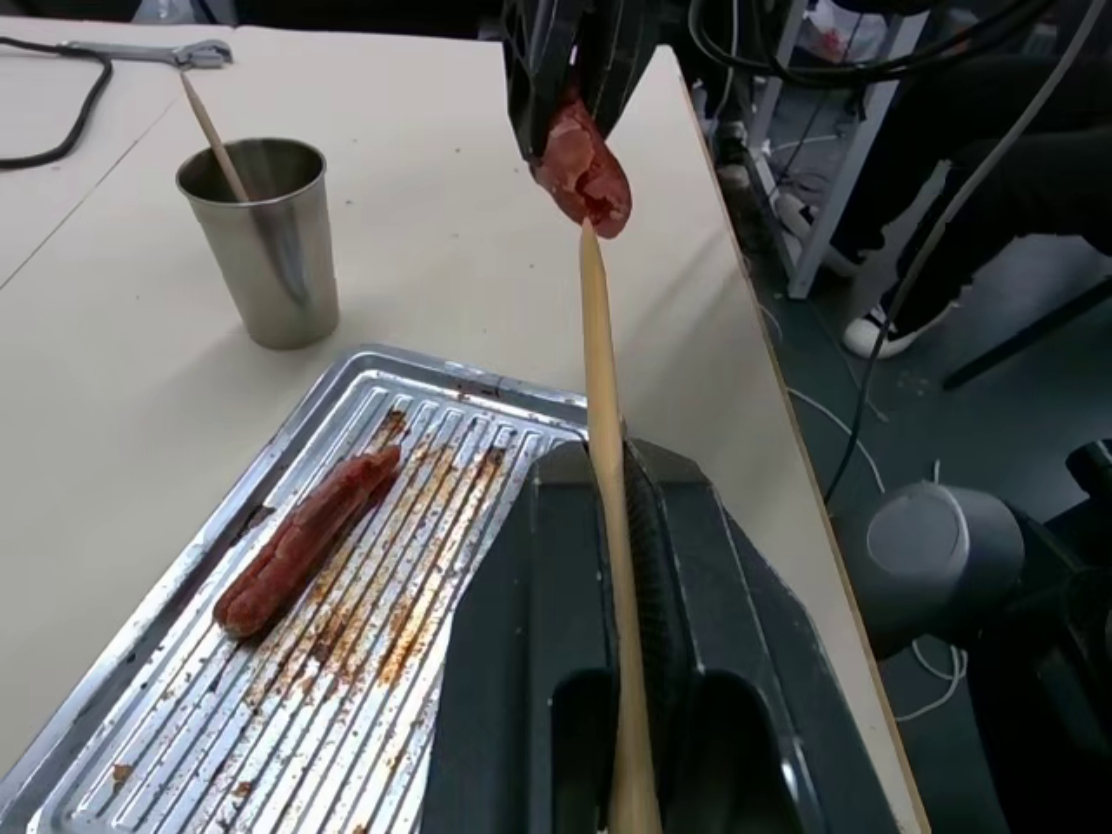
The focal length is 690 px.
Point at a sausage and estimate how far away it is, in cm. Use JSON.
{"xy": [299, 546], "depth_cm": 24.8}
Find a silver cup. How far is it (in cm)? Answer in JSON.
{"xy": [271, 242], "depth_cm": 30.2}
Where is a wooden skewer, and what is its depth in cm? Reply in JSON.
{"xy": [638, 798], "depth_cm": 6.3}
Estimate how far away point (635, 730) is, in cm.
6.6
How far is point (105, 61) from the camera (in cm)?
58.3
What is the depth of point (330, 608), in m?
0.246
